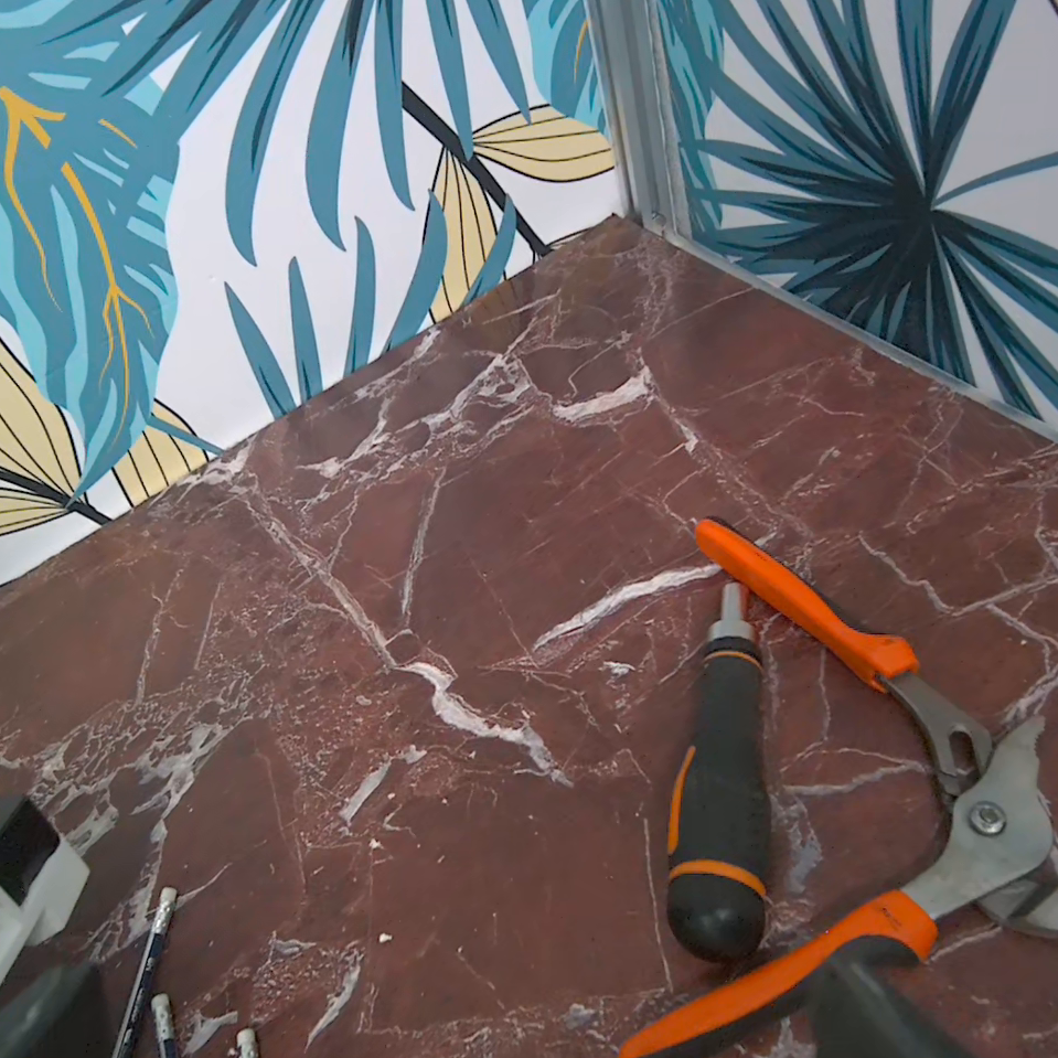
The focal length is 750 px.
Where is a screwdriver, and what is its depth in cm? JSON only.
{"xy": [717, 798], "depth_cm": 26.8}
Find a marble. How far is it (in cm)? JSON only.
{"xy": [334, 692], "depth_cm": 40.9}
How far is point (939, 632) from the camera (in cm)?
31.2
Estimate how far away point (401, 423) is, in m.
0.54
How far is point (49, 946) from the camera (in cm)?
37.2
